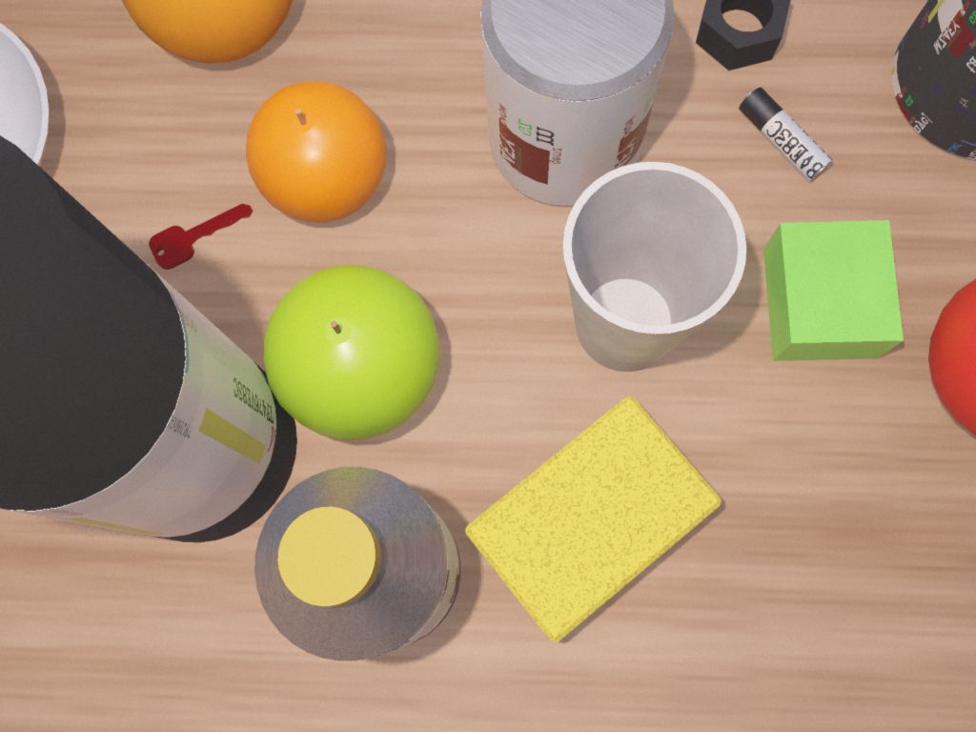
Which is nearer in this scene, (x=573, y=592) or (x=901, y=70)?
(x=573, y=592)

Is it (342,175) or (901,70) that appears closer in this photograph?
(342,175)

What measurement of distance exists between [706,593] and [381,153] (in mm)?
241

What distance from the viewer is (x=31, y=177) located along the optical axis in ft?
0.748

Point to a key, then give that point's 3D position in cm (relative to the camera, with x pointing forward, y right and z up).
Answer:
[184,240], at (47.3, -14.5, 6.0)

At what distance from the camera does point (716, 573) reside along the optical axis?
0.432 metres

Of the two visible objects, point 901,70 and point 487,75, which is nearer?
point 487,75

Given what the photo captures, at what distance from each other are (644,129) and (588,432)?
13.7 cm

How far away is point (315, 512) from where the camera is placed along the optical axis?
1.007 feet

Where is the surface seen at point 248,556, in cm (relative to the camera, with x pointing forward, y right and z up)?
(44.1, -10.7, -8.5)

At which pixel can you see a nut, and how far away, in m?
[738, 42], 0.469 m

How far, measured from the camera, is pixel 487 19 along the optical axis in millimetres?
378

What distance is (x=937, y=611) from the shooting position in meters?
0.426

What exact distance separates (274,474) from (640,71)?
0.728 ft

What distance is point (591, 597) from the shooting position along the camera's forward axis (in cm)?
39.9

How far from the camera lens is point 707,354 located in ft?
1.494

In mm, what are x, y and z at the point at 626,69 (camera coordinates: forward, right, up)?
(369, 52, 111)

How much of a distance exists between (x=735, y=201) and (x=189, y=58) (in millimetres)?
268

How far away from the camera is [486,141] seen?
19.05 inches
